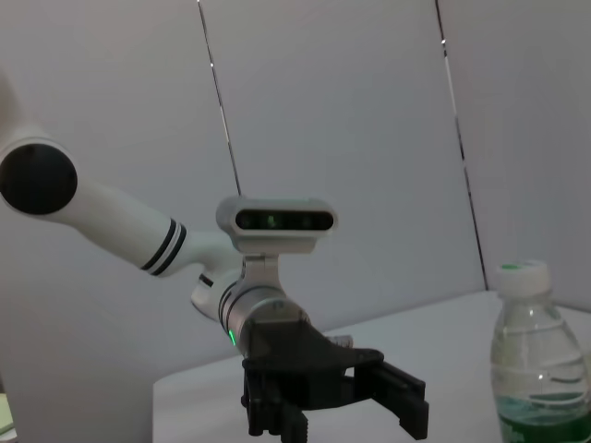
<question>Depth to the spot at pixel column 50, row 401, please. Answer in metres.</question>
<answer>0.85 m</answer>
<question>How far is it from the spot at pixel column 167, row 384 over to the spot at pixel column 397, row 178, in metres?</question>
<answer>0.50 m</answer>
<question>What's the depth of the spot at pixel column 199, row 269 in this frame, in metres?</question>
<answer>0.89 m</answer>
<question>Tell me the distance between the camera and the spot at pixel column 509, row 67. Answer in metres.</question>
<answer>0.84 m</answer>
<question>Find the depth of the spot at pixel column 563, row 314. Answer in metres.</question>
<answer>0.80 m</answer>
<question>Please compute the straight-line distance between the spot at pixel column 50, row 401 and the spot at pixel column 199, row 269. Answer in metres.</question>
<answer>0.29 m</answer>
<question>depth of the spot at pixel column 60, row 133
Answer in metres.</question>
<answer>0.83 m</answer>
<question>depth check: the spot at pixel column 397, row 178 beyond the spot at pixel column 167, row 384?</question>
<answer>yes</answer>
